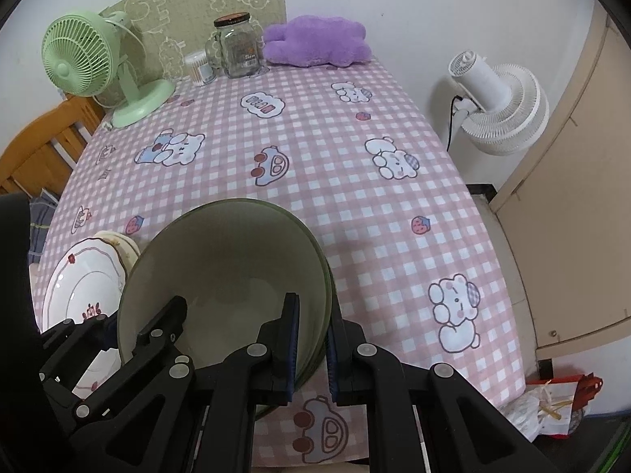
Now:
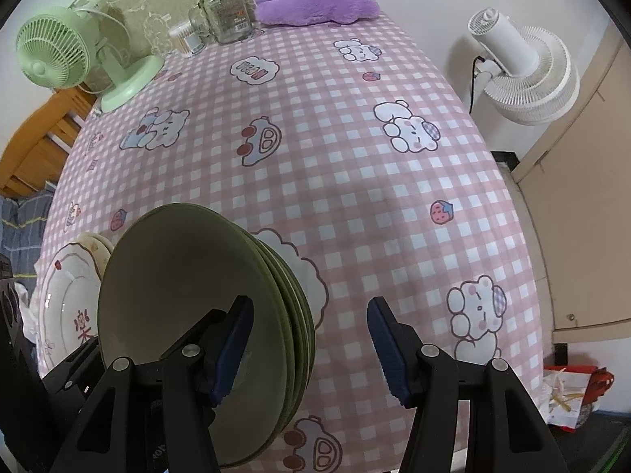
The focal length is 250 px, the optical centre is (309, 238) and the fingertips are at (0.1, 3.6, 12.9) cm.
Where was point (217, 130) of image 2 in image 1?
[232, 154]
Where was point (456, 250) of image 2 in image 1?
[434, 254]
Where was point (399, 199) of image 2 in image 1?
[386, 215]
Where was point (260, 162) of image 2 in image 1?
[271, 183]
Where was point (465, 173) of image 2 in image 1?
[440, 194]
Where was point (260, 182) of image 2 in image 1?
[271, 199]
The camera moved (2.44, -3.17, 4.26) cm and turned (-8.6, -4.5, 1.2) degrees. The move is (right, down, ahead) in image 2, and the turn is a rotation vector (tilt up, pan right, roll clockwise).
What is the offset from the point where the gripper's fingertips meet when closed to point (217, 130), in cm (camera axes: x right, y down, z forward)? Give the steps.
Same point in image 1: (232, 154)
Lens distortion: too large to triangulate
Depth ≈ 26.1 cm
Right of the camera ≈ -10.9 cm
Down from the camera ≈ -12.8 cm
From the fingertips = (right, down, depth) − fingertips = (-10.9, -12.8, 26.1) − (0.1, 3.6, 12.9) = (-11.0, -16.4, 13.2) cm
Between the fingers? no
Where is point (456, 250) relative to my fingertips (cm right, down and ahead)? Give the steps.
Same point in image 1: (434, 254)
Lens distortion: large, but it mostly cancels out here
Without the rotation = (434, 254) rotated by (8.6, 4.5, -1.2) degrees = (460, 213)
Parallax in y = 213 − 250 = -37 px
Pixels from centre = 213 − 238 = -25 px
Depth = (focal length × move down − pixels from centre × move ahead) ÷ parallax = (250 × (-3.17) − (-25) × 4.26) ÷ (-37) = (-792.5 − (-106.5)) ÷ (-37) = -686 ÷ (-37) = 18.5 cm
Right of the camera ≈ 12.5 cm
Down from the camera ≈ 1.0 cm
From the fingertips = (right, down, depth) − fingertips = (12.5, 1.0, 18.5) − (0.1, 3.6, 12.9) = (12.4, -2.6, 5.6) cm
Between the fingers? no
